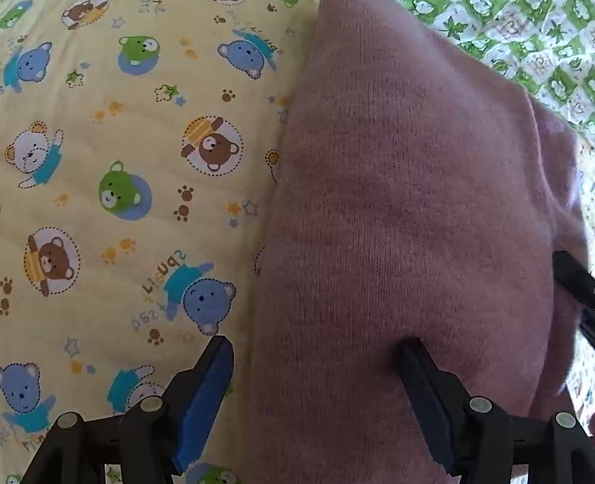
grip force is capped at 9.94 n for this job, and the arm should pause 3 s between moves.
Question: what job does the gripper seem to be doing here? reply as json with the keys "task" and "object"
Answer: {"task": "folding", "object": "mauve knit garment"}

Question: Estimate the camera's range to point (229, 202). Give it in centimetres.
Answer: About 15.5 centimeters from the camera.

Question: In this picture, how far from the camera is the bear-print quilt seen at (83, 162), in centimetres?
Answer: About 12.1 centimeters.

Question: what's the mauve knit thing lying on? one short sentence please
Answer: it's lying on a pale yellow printed cloth.

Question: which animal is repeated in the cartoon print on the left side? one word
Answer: bears

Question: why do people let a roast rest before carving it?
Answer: so it keeps its juices

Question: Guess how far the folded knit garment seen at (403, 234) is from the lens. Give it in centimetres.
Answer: Around 11.7 centimeters.

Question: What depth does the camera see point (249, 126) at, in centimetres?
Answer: Its depth is about 15.8 centimeters.

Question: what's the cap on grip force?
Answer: 9.94 n

